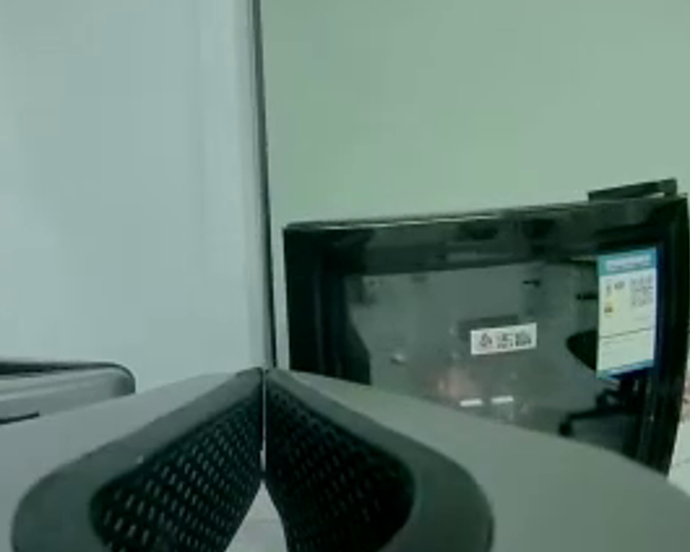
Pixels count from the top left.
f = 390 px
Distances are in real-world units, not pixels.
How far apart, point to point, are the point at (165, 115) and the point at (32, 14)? The distance is about 636 mm.
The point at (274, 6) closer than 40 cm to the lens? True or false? False
